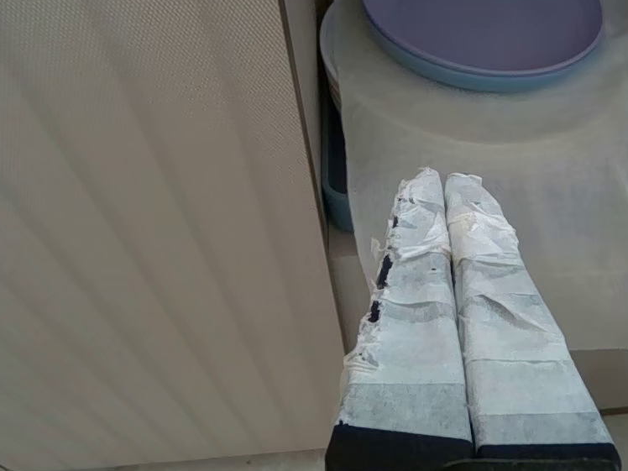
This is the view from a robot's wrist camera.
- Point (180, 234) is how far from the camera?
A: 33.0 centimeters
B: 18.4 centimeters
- A
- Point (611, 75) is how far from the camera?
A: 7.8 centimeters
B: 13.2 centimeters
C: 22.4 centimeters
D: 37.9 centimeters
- D
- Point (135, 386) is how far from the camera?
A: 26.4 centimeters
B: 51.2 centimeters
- B
